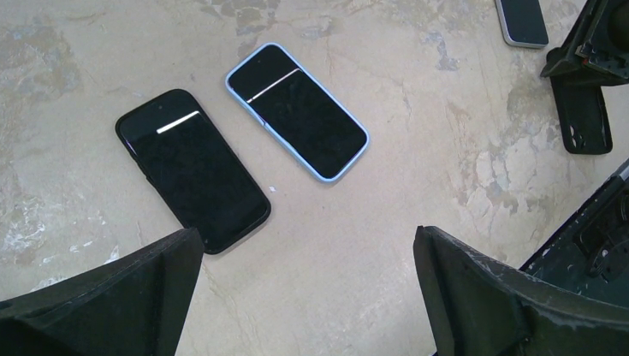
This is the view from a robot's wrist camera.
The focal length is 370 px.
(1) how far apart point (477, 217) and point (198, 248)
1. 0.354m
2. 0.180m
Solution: 1. 0.354m
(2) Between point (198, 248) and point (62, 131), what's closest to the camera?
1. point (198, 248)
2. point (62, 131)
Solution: 1. point (198, 248)
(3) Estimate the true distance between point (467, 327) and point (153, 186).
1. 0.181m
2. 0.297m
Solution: 2. 0.297m
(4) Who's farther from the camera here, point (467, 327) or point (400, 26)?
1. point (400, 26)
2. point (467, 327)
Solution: 1. point (400, 26)
